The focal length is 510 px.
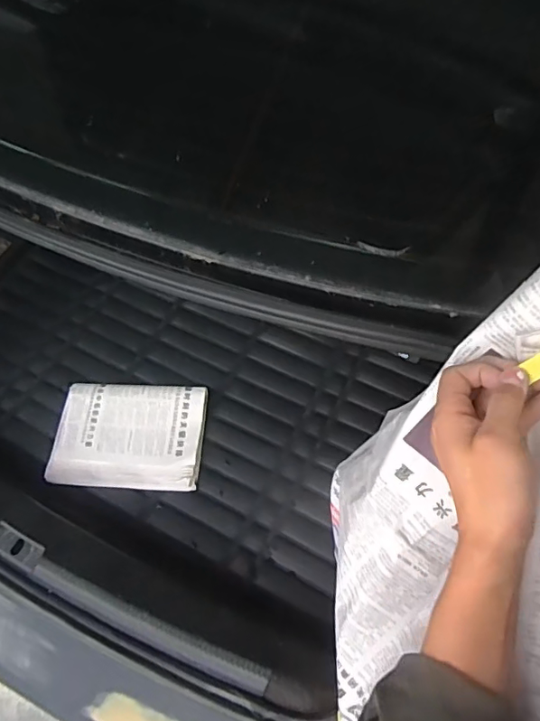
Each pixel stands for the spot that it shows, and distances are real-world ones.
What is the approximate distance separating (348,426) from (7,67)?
77.0cm

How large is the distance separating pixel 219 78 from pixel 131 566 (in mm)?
698

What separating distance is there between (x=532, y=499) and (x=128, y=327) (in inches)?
37.75

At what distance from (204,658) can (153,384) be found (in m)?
0.559

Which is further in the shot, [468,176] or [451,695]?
[468,176]

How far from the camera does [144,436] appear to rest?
3.321 feet

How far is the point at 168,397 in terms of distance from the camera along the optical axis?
1.044 meters

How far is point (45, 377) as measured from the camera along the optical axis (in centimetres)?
110.6

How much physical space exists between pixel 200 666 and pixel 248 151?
2.140 ft

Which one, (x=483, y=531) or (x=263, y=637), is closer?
(x=483, y=531)

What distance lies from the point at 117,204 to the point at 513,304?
40.9 centimetres

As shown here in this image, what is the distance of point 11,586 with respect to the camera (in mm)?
768

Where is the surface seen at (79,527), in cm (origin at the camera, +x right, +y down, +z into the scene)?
(-31.4, 27.6, 84.7)

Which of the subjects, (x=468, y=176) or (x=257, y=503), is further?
(x=257, y=503)

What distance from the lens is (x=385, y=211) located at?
0.499 m

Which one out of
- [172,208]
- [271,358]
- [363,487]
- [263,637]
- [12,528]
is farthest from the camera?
[271,358]

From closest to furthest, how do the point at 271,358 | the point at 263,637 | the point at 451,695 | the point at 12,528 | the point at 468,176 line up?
the point at 451,695, the point at 468,176, the point at 263,637, the point at 12,528, the point at 271,358

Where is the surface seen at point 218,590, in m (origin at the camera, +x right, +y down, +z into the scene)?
(-0.080, 0.361, 0.804)

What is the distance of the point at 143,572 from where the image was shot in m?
0.806

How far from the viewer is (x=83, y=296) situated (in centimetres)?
119.0

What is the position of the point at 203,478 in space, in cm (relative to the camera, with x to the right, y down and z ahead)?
(-12.8, 22.8, 99.0)

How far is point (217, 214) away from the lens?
525 millimetres

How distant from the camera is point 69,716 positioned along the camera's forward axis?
705mm
